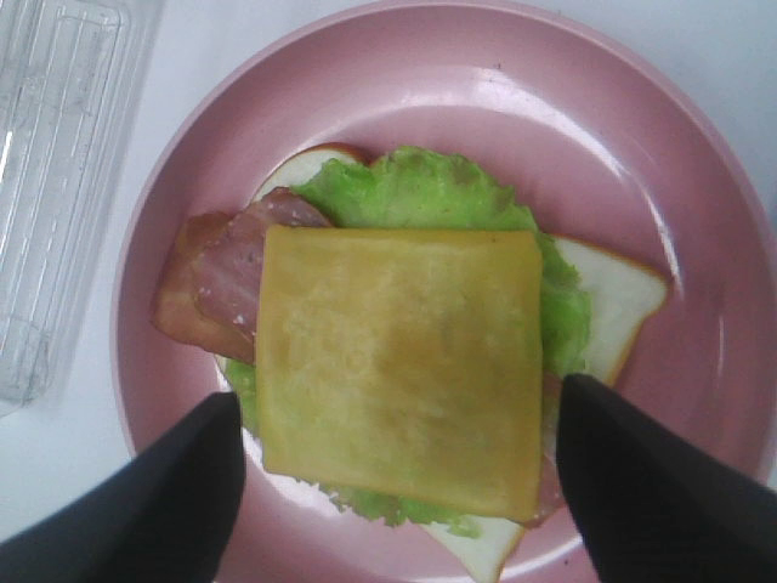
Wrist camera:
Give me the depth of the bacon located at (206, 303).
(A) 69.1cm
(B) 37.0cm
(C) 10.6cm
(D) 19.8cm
(D)
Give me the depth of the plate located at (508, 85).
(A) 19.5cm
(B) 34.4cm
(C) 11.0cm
(A)
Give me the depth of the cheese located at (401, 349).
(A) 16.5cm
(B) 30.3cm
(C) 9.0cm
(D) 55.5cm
(A)
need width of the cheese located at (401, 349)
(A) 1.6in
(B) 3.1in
(B)
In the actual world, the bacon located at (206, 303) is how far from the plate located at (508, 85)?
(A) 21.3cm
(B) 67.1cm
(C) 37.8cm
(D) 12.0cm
(D)
